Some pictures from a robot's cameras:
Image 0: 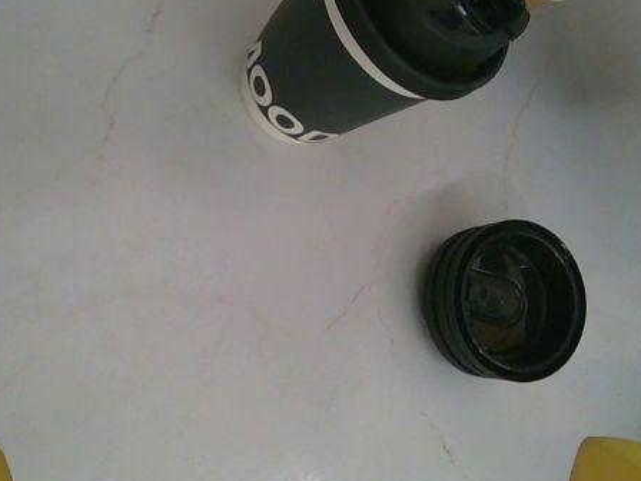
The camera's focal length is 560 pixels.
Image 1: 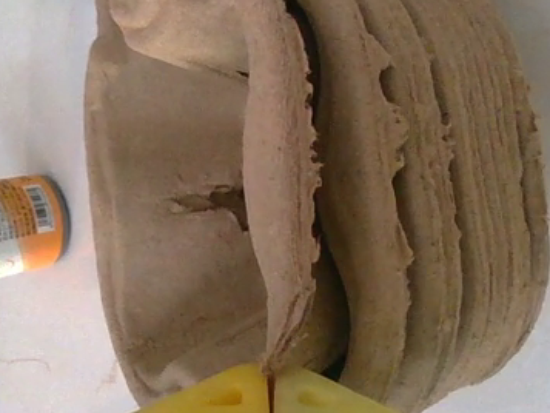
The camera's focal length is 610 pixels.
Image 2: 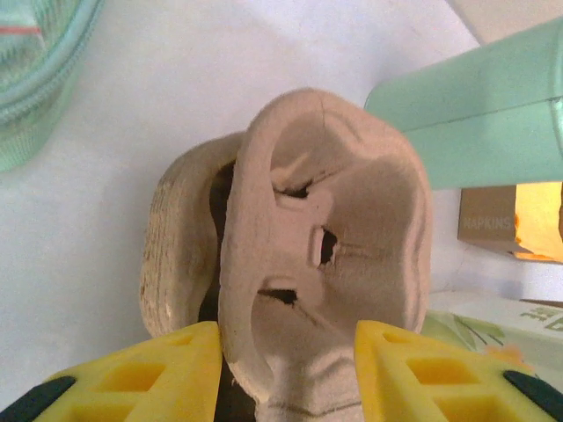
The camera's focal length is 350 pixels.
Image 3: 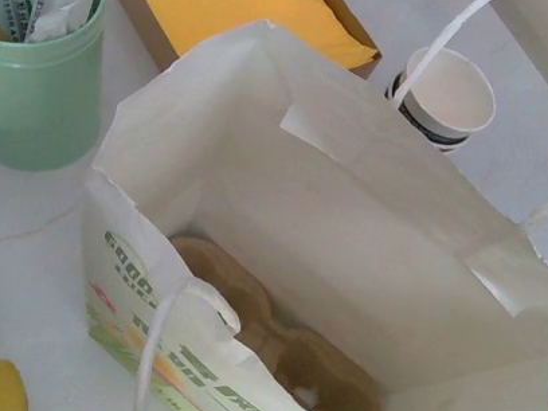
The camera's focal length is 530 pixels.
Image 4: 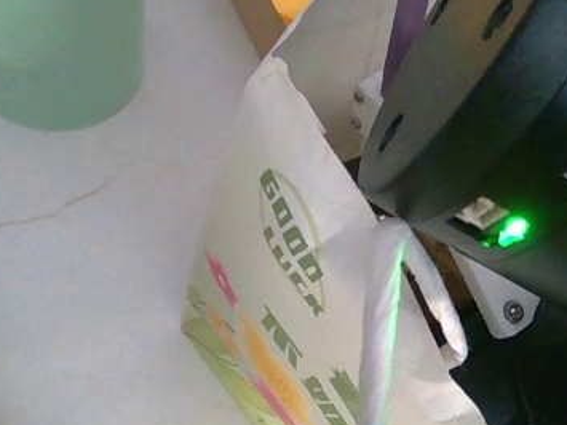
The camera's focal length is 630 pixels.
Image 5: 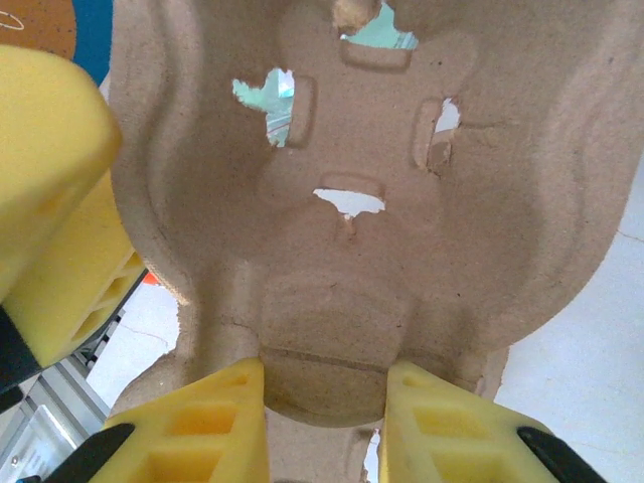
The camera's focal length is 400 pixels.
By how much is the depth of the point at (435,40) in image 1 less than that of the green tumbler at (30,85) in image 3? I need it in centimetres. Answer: 23.1 cm
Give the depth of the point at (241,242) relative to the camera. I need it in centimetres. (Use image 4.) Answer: roughly 18.8 cm
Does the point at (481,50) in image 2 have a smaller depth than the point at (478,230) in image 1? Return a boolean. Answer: false
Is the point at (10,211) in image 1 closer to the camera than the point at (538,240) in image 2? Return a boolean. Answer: true
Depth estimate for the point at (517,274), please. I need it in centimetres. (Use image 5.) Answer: roughly 9.0 cm
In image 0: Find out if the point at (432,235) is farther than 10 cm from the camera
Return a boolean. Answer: true
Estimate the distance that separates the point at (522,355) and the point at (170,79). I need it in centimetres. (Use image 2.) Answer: roughly 28.3 cm
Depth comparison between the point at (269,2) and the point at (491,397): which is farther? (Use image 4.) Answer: the point at (269,2)
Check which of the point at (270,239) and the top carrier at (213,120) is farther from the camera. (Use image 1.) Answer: the top carrier at (213,120)
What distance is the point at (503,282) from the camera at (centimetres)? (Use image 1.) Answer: roughly 12.3 cm
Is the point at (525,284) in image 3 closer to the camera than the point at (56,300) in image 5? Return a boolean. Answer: false
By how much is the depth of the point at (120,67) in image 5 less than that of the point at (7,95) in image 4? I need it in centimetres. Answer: 29.6 cm
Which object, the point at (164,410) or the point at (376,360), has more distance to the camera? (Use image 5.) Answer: the point at (376,360)
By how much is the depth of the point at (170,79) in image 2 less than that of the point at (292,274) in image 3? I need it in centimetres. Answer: 17.8 cm
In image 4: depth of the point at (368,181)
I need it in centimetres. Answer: roughly 9.5 cm
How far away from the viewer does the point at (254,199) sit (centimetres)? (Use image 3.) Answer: roughly 33.8 cm
